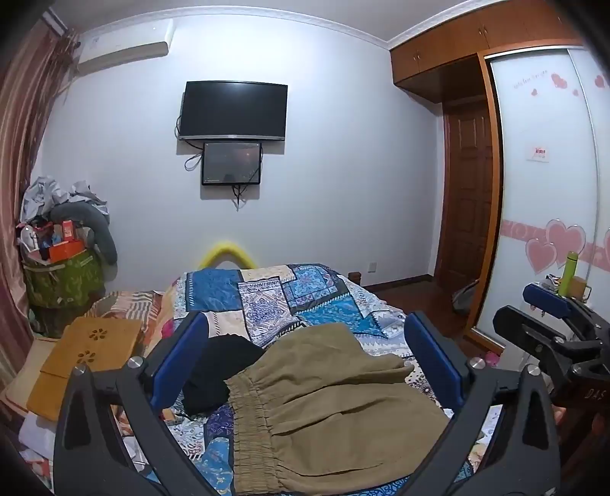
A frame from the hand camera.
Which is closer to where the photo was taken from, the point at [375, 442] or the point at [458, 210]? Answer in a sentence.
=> In this photo, of the point at [375, 442] and the point at [458, 210], the one closer to the camera is the point at [375, 442].
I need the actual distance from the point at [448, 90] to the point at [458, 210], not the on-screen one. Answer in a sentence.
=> From the point at [448, 90] to the point at [458, 210] it is 1.23 meters.
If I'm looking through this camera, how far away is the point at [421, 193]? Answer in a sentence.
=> The point at [421, 193] is at a depth of 2.16 meters.
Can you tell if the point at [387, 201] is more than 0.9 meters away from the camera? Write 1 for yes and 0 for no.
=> 1
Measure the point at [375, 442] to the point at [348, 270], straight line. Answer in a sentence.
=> Taking depth into account, the point at [375, 442] and the point at [348, 270] are 1.81 meters apart.
